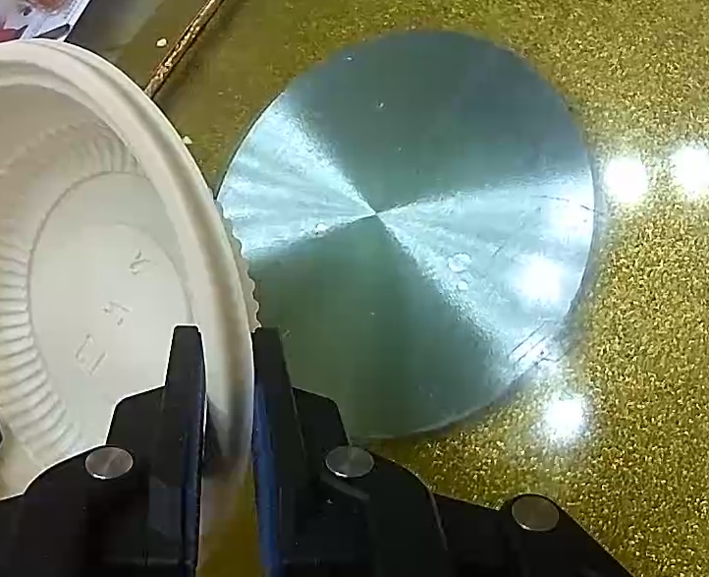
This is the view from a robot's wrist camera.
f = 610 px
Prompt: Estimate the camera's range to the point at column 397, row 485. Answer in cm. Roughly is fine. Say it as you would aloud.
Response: Eight centimetres

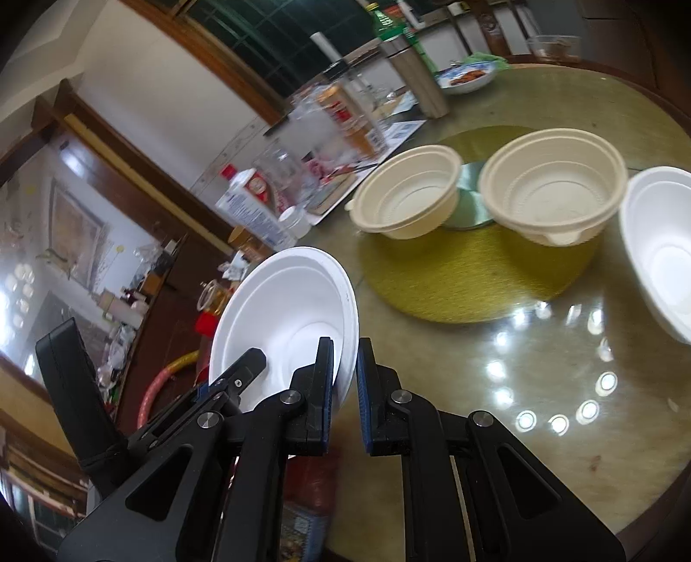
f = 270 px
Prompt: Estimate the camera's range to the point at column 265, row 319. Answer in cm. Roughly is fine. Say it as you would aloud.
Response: Twenty centimetres

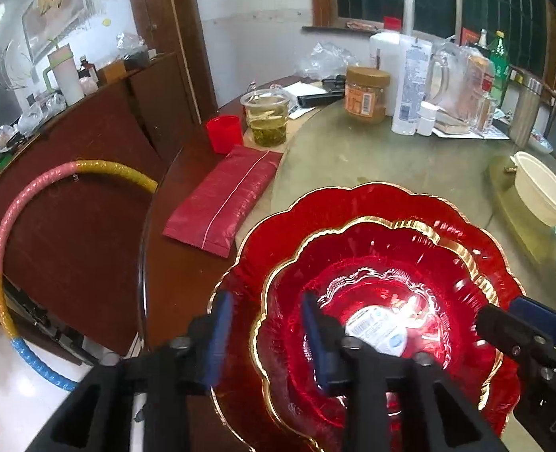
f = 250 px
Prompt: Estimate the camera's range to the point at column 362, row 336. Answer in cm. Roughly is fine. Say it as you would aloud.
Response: Fourteen centimetres

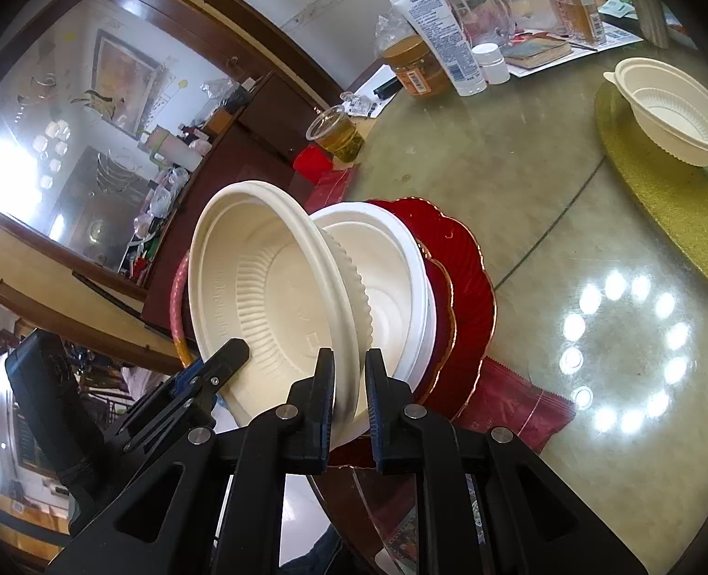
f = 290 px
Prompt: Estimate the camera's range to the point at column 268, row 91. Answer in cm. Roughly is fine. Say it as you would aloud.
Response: One hundred eight centimetres

